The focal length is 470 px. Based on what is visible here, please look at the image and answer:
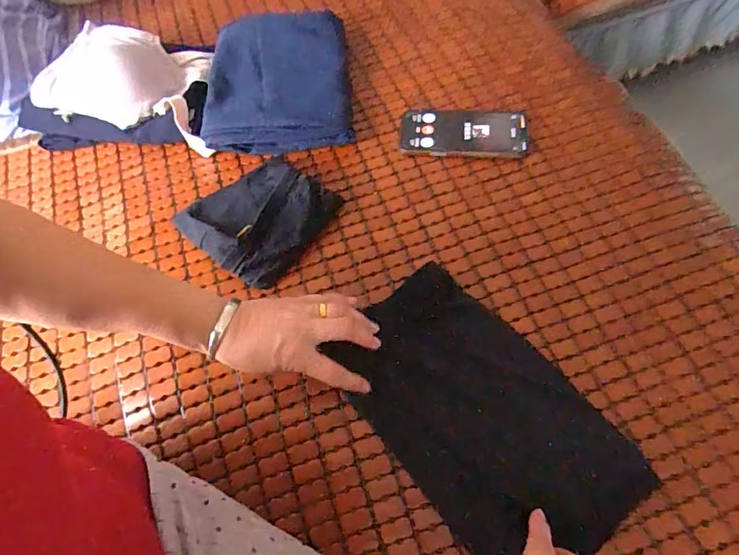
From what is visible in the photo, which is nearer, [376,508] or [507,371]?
[376,508]

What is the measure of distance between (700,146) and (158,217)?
97.6cm

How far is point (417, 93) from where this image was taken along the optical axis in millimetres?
666

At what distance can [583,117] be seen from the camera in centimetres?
62.0

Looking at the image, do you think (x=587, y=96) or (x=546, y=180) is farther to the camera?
(x=587, y=96)

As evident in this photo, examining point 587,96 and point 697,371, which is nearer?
point 697,371

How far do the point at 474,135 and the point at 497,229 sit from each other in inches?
5.55

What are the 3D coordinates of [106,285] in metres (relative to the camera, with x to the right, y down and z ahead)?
(-0.206, 0.006, 0.367)

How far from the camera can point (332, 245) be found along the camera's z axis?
1.767 ft

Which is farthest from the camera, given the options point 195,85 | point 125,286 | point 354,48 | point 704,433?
point 354,48

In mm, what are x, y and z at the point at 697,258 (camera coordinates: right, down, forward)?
(353, -21, 503)

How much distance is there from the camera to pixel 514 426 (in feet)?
1.400

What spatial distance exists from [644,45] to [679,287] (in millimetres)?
832

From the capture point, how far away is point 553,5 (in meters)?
0.882

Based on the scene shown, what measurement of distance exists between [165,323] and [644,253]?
491 mm

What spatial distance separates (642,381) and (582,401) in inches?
2.51

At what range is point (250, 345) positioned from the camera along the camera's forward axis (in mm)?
414

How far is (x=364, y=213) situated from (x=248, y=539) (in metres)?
0.358

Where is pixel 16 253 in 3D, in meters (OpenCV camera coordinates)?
(-0.248, -0.017, 0.328)

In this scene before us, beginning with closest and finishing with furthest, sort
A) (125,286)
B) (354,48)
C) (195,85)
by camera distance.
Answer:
(125,286) < (195,85) < (354,48)

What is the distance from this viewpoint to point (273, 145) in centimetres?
61.0

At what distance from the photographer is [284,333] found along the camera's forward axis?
16.33 inches

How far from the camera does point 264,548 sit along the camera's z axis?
0.338 metres
